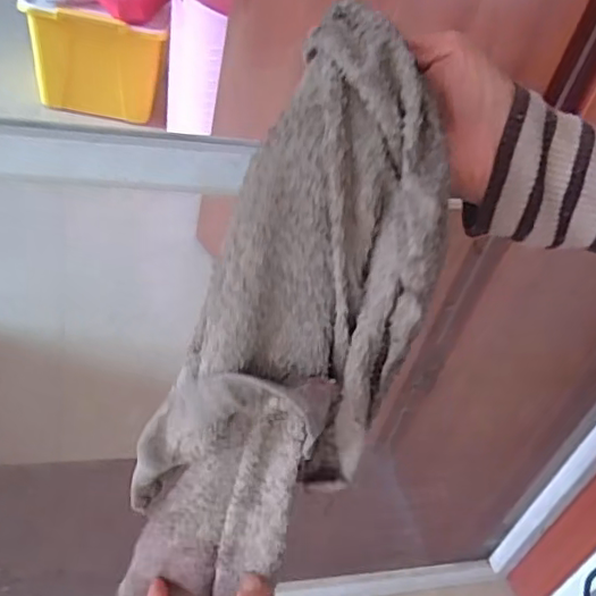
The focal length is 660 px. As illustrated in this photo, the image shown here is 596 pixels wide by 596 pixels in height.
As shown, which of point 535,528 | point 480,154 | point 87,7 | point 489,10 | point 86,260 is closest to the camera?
point 480,154

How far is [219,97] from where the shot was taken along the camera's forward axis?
5.730ft

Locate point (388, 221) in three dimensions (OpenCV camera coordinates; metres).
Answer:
(0.040, -0.034, 0.296)

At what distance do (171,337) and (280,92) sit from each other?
73.2 centimetres

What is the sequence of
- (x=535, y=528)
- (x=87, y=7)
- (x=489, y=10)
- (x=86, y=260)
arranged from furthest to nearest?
(x=87, y=7) → (x=86, y=260) → (x=535, y=528) → (x=489, y=10)

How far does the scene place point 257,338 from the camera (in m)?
0.31

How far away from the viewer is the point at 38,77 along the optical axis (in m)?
1.87

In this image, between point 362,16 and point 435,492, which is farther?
point 435,492

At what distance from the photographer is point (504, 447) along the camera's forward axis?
3.211 feet

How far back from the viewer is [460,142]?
1.072 ft

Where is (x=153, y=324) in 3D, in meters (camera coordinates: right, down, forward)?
(-0.396, 0.072, 1.819)

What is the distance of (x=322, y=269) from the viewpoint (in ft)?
0.98

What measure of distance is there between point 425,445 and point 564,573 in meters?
0.41

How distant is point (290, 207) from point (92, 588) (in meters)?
0.84

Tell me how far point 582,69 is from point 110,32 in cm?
137.7

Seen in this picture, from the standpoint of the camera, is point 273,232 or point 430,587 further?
point 430,587

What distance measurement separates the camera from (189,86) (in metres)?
1.89

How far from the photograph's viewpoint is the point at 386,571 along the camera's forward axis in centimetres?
113.6

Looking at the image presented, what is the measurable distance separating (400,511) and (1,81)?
1557mm

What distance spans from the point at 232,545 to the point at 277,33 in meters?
1.39

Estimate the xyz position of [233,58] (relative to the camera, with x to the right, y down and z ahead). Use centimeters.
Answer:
(-15.6, -57.5, 160.5)

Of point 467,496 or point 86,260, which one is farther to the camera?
point 86,260

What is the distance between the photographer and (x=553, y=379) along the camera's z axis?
91.7 cm
